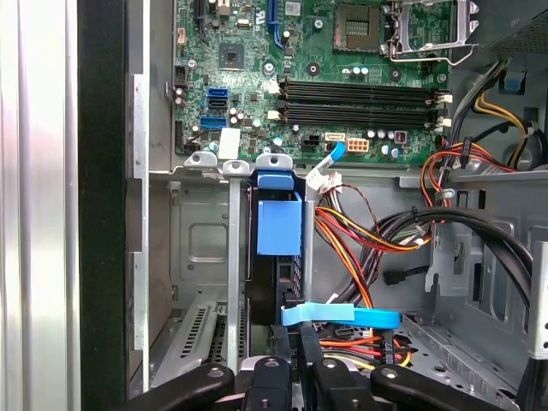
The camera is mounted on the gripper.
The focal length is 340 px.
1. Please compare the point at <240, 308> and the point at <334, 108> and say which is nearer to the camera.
The point at <240, 308>
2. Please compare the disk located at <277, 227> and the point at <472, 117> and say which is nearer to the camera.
The disk located at <277, 227>
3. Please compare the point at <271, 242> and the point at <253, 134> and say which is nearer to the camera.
The point at <271, 242>
